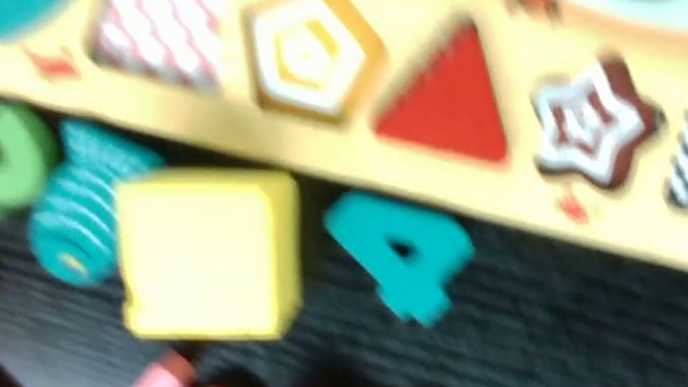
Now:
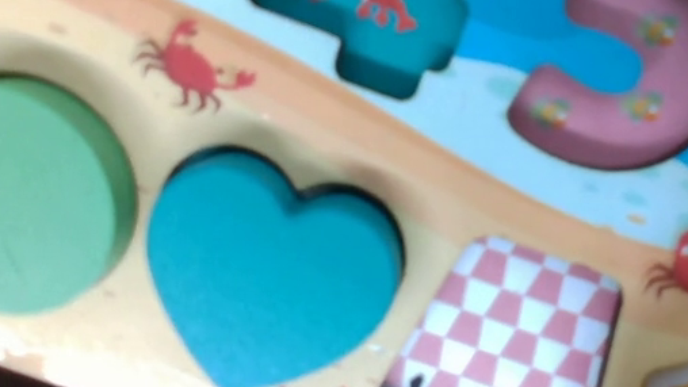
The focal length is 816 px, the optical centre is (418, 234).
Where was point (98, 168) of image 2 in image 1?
out of view
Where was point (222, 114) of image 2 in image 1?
out of view
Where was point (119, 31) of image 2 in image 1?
out of view
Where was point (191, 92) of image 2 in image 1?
out of view
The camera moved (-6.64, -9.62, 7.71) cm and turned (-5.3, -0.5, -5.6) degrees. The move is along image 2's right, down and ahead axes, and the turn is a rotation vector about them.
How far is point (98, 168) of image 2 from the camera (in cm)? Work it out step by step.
Same point in image 1: out of view, so can't triangulate
Depth by eye ~ 9.8 cm
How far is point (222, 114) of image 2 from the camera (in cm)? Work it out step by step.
Same point in image 1: out of view, so can't triangulate
Depth by eye ~ 10.0 cm
